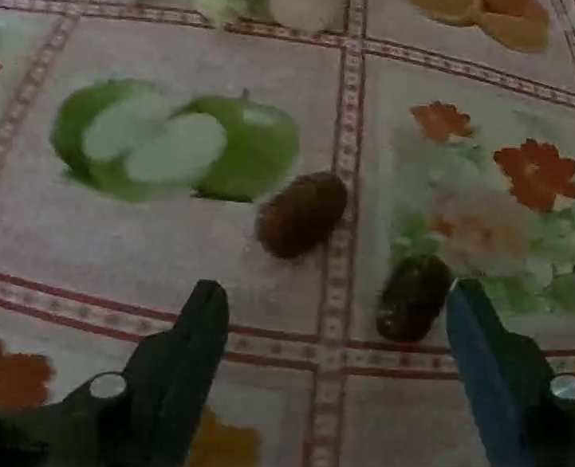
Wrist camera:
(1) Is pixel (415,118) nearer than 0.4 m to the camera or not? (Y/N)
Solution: Y
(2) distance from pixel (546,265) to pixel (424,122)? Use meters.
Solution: 0.070 m
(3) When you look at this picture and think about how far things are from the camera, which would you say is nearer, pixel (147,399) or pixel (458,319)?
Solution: Pixel (147,399)
